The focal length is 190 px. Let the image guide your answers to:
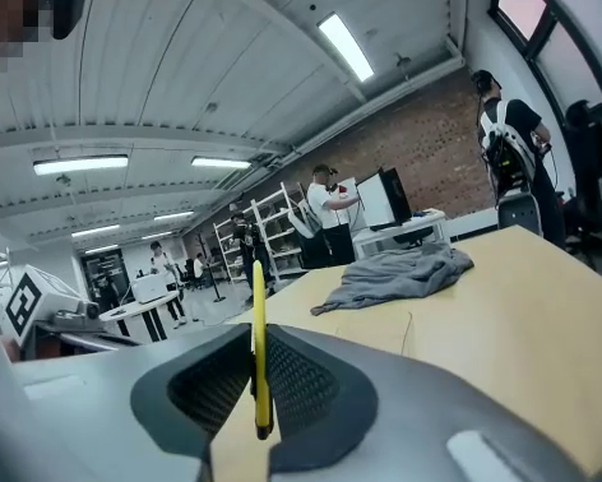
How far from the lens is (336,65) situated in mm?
1915

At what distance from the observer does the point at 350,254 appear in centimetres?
217.4

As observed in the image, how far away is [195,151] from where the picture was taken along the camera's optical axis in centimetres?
296.0

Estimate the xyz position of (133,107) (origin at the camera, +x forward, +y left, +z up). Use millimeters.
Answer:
(1424, 1896, 1580)

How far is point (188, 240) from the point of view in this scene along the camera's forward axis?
4.992 meters

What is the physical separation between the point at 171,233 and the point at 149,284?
12.518ft

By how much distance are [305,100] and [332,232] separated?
2.295m

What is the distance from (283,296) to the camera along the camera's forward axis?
0.831 m

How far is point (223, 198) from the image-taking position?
4837mm

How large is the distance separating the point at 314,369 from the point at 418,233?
3.043 metres

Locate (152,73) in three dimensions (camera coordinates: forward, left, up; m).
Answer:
(1.176, 1.424, 1.718)

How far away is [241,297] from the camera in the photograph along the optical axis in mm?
4083

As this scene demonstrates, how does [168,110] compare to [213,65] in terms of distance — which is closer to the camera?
[213,65]

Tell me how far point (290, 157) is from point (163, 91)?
2.864 metres

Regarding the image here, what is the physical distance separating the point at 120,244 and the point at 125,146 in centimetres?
346.9

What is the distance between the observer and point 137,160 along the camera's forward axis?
2344mm

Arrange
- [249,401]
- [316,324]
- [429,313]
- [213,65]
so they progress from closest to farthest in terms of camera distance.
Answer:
[249,401] → [429,313] → [316,324] → [213,65]

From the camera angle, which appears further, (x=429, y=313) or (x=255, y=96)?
(x=255, y=96)

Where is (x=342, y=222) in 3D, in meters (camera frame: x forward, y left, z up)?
(2.159, -0.465, 0.204)

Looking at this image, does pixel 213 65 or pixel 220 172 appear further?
pixel 220 172

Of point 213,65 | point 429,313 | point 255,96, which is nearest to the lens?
point 429,313

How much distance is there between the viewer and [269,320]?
2.032 feet

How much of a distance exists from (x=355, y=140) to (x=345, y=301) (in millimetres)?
3810
